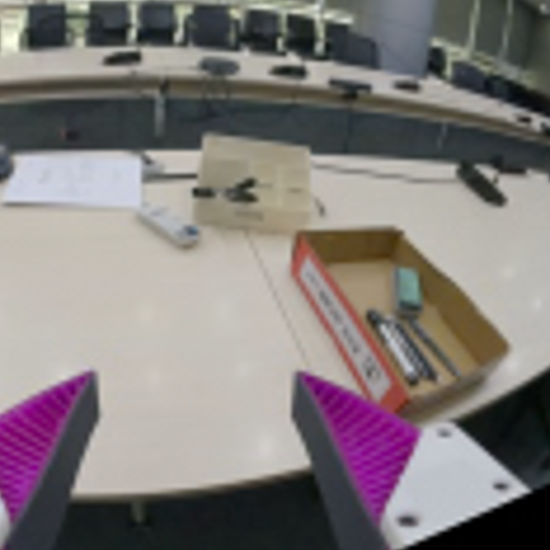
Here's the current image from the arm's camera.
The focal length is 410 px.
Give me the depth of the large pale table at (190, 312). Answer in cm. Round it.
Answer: 58
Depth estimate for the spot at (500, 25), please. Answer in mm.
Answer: 6940
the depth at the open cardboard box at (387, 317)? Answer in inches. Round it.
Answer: 26
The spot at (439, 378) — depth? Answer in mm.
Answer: 569
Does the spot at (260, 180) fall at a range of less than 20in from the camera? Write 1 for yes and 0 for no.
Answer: 0
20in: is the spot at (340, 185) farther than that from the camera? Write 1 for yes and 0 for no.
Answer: 1
